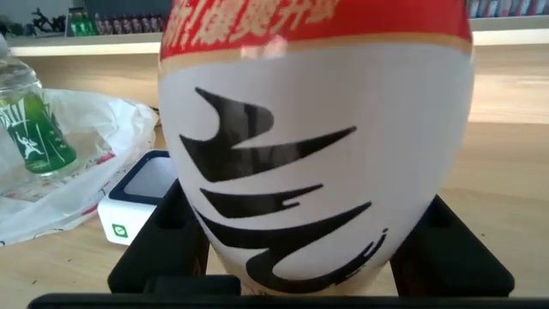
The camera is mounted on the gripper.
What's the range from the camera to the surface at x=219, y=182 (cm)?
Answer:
Approximately 6.6 cm
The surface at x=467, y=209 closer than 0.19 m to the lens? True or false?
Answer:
False
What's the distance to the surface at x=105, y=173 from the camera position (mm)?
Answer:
Approximately 397 mm
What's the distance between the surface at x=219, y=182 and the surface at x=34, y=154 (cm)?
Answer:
Approximately 51.8 cm
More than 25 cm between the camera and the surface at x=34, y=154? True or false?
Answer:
True
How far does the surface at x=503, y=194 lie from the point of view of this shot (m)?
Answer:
Approximately 0.349 m
